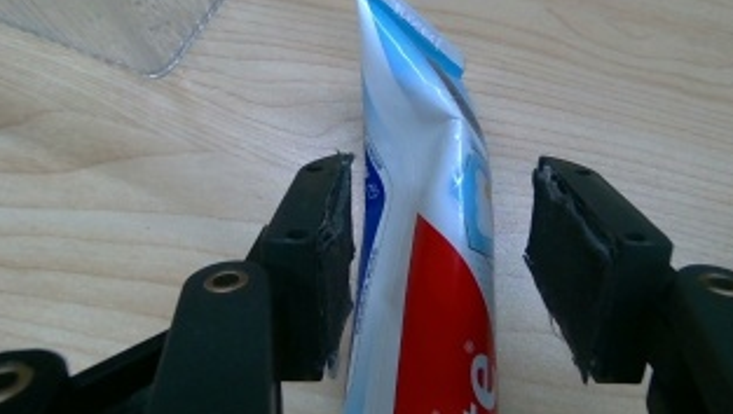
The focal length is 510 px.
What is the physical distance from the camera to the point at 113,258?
15.8cm

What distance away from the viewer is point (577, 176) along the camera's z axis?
0.090 meters

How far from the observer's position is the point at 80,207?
16.4cm

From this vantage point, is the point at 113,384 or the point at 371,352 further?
the point at 371,352

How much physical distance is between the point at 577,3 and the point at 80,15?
17.3cm

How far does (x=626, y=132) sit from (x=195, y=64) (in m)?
0.153

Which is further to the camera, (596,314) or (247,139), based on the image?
(247,139)

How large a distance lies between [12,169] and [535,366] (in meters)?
0.172

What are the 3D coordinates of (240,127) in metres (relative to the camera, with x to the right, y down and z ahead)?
(-0.042, -0.027, 0.173)

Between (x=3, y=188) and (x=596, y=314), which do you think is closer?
(x=596, y=314)

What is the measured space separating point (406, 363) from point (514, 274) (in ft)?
0.194

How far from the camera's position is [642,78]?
0.577ft

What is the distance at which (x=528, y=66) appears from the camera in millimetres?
179

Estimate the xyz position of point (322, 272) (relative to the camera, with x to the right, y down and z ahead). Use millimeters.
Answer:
(-6, 10, 77)

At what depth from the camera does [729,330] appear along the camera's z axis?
2.29 inches

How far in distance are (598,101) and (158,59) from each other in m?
0.152

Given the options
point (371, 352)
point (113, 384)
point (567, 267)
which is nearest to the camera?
point (113, 384)

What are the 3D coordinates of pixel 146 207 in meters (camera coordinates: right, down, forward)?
(-0.068, 0.000, 0.164)

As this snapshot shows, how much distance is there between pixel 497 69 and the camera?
179mm

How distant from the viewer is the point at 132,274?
15.6 cm

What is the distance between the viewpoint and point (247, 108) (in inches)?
6.90

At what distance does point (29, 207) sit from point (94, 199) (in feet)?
0.065

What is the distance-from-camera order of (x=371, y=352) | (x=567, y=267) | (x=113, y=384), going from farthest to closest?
(x=371, y=352)
(x=567, y=267)
(x=113, y=384)
